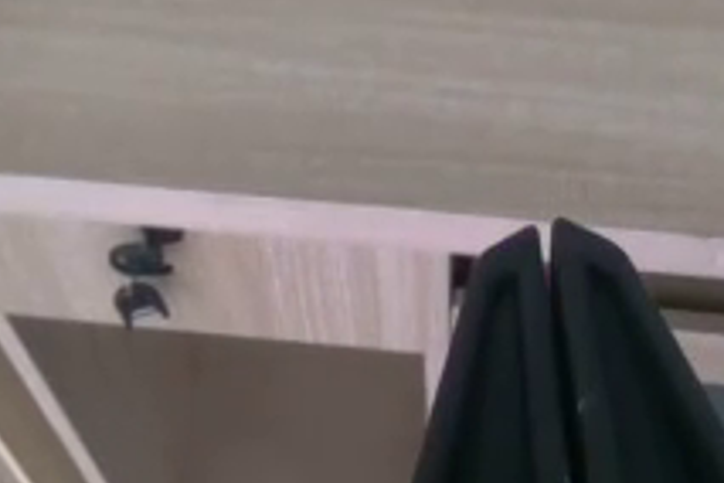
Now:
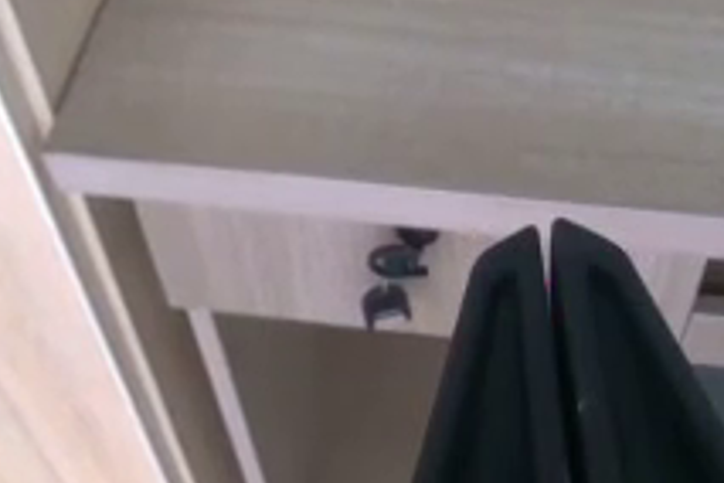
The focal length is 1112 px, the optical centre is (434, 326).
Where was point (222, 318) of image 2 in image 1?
[18, 320]
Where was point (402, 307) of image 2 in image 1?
[157, 305]
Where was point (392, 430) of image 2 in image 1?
[261, 431]
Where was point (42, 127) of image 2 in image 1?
out of view
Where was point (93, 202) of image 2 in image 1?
out of view
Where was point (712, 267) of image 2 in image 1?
[473, 261]
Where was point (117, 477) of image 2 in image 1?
out of view
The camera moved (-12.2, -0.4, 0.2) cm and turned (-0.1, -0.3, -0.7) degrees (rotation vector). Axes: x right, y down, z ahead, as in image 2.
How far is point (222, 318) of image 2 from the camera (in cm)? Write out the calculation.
In image 1: (18, 320)
Lens distortion: small
Corrected for the turn = (18, 320) rotated by (0.1, 0.3, 0.7) degrees = (25, 313)
Parallax in x = 25 - 222 = -197 px
Pixels from centre = 25 - 434 = -409 px
Depth = (focal length * move right - pixels from centre * move ahead) / parallax = (1112 * (-12.2) - (-409) * 0.2) / (-197) = (-13566.4 - (-81.8)) / (-197) = -13484.6 / (-197) = 68.4 cm
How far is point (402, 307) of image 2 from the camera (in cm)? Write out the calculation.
In image 1: (157, 305)
Lens distortion: small
Corrected for the turn = (157, 305) rotated by (0.1, 0.3, 0.7) degrees = (163, 300)
Parallax in x = 163 - 402 = -239 px
Pixels from centre = 163 - 434 = -271 px
Depth = (focal length * move right - pixels from centre * move ahead) / parallax = (1112 * (-12.2) - (-271) * 0.2) / (-239) = (-13566.4 - (-54.2)) / (-239) = -13512.2 / (-239) = 56.5 cm
